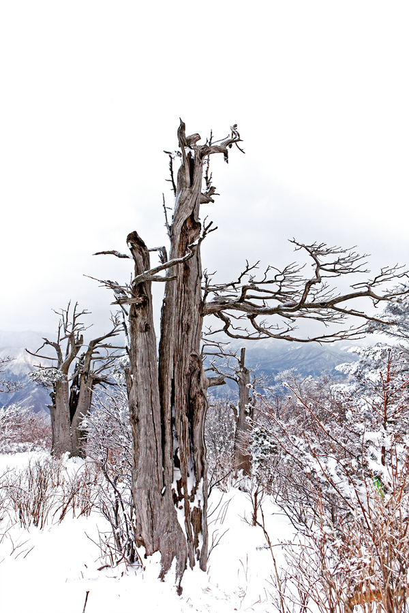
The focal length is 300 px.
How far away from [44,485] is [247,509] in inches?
189

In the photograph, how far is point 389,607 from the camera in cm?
138

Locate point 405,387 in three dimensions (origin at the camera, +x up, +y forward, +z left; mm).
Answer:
(-621, 2252, -1531)

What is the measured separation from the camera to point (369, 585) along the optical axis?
128 cm

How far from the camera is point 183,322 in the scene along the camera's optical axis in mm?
3494

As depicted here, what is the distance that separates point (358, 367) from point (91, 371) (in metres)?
12.8

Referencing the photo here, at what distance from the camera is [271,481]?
8.55 meters

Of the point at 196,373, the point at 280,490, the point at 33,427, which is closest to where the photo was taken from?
the point at 196,373

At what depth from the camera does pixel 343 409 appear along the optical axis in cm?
328

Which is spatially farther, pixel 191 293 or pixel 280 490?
pixel 280 490

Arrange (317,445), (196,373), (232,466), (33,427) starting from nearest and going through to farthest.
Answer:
1. (317,445)
2. (196,373)
3. (232,466)
4. (33,427)

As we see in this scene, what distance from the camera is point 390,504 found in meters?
1.72

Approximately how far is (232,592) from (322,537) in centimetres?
217

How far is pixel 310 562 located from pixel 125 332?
252 cm

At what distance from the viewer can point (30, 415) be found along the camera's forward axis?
140 ft

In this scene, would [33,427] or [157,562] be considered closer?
[157,562]

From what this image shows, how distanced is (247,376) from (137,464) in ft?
36.3

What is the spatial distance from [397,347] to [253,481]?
245 inches

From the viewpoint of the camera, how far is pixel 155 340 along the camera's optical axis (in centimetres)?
327

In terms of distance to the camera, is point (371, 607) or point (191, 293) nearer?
point (371, 607)

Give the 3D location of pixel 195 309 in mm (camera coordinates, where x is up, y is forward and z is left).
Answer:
(-38, 3615, 113)

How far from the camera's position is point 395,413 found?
201 cm

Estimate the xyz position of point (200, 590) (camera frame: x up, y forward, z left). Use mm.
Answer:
(-2537, 2639, 40)
